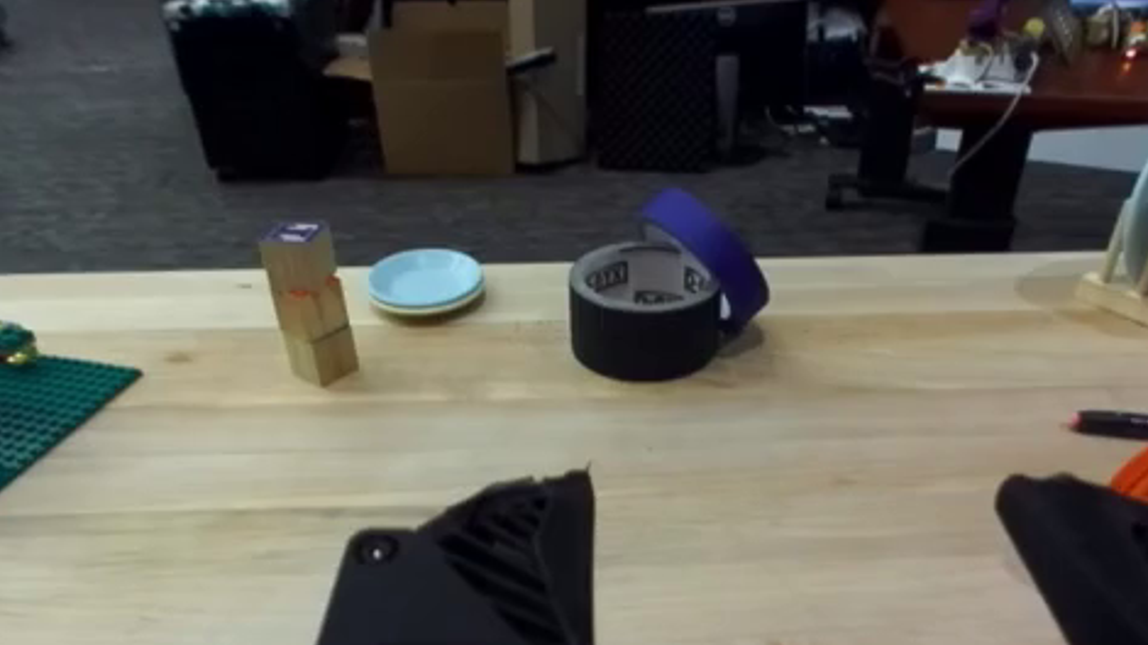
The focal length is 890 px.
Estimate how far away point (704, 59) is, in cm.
303.1
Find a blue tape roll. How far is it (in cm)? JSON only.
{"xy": [682, 223], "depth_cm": 51.5}
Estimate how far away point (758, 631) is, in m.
0.38
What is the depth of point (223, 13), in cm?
285.6
